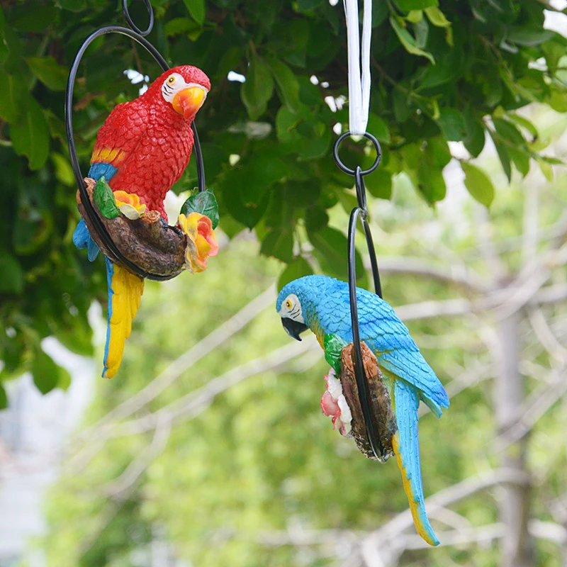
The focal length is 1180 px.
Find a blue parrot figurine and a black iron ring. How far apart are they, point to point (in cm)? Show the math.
Blue parrot figurine: at (393, 365), depth ≈ 75.9 cm
Black iron ring: at (74, 149), depth ≈ 72.1 cm
Offset across the image ≈ 24.0 cm
Depth offset = 75.9 − 72.1 = 3.8 cm
Straight-line distance = √(offset across the image² + depth offset²) = √(24.0² + 3.8²) = 24.3 cm
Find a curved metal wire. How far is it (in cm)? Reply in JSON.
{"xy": [353, 285], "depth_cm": 73.0}
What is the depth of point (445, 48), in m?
0.950
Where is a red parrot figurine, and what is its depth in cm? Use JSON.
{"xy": [141, 178], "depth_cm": 76.9}
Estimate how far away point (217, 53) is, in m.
0.936
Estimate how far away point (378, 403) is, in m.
0.734
